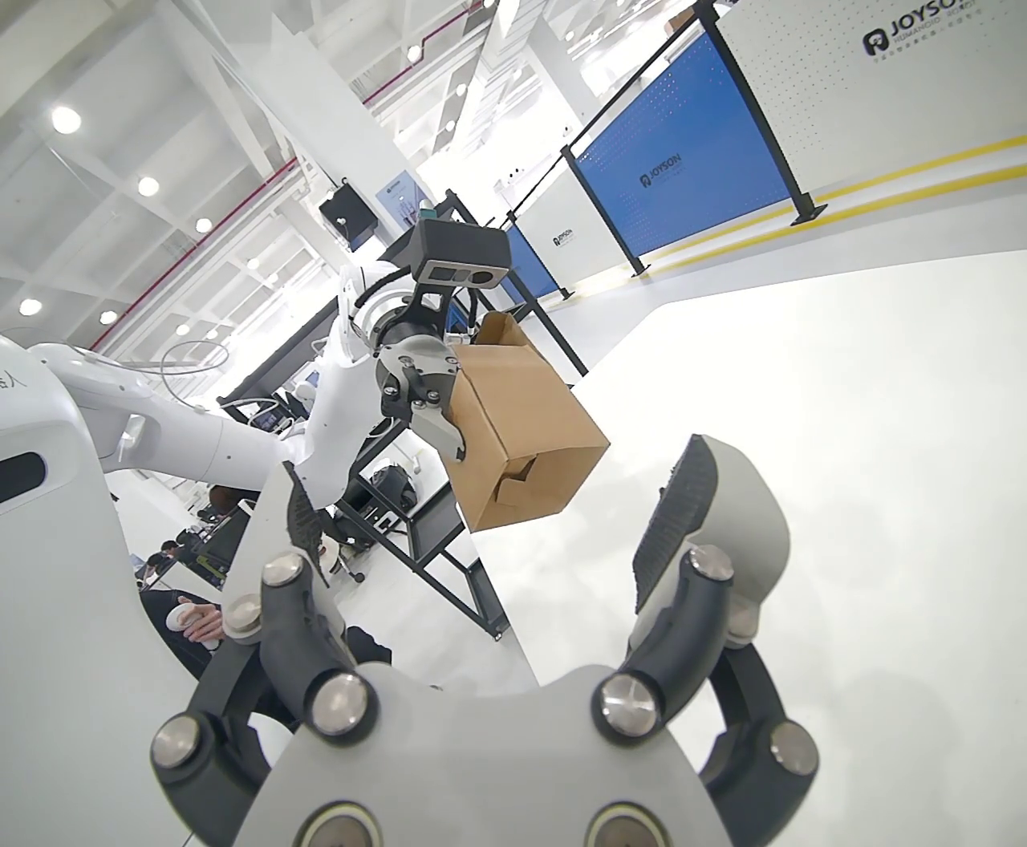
From where this photo was taken, how far away is the brown carton at <533, 442> in m? Just the number.
Answer: 0.238
More than 0.05m wide: is that true of the brown carton at <533, 442>? (Y/N)
Answer: Y.
